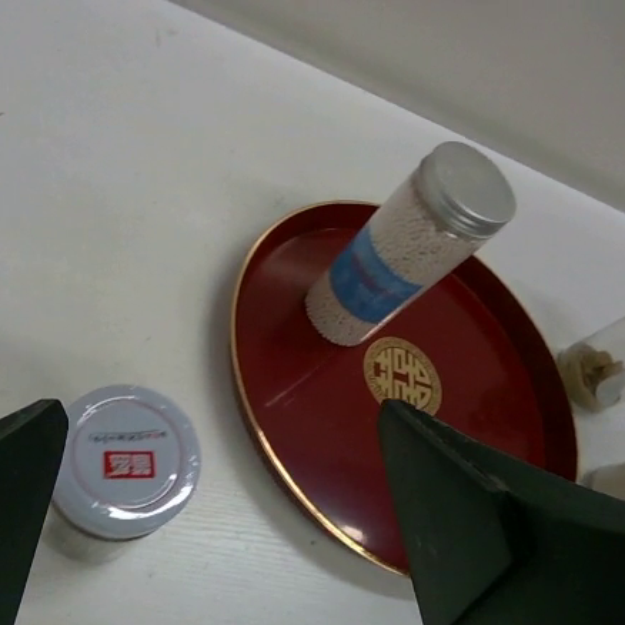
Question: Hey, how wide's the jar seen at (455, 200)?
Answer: 0.056 metres

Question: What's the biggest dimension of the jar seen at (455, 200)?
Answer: 0.154 metres

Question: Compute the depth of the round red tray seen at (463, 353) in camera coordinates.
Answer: 0.464 metres

